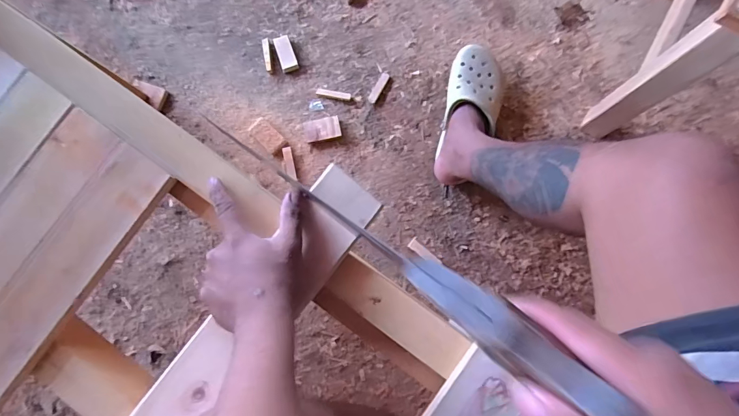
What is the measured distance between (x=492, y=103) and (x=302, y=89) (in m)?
0.407

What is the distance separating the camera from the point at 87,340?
0.498m

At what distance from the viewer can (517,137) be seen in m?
0.881

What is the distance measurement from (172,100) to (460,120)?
64.4cm

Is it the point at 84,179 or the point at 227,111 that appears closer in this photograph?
the point at 84,179

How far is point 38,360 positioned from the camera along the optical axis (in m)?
0.468

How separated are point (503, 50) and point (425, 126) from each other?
0.811 ft

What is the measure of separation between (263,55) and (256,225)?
592mm

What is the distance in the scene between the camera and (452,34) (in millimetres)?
931

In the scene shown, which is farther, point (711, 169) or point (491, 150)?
point (491, 150)

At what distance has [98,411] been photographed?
451mm

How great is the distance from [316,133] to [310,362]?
1.535 feet

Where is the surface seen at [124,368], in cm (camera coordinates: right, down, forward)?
(-28.7, 18.7, 49.0)

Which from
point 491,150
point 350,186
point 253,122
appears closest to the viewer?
point 350,186

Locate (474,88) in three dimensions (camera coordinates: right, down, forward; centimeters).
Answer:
(20.9, -23.7, 83.0)

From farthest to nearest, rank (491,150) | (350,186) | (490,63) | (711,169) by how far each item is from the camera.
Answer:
(490,63)
(491,150)
(350,186)
(711,169)

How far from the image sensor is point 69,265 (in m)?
0.485

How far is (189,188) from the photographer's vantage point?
476 mm

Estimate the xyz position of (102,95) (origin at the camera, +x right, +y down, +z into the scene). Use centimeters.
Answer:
(-31.4, -13.2, 49.3)

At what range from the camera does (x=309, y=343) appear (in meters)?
0.843

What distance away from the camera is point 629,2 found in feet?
2.979

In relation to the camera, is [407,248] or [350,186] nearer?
[350,186]

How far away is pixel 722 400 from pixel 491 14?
0.919 meters
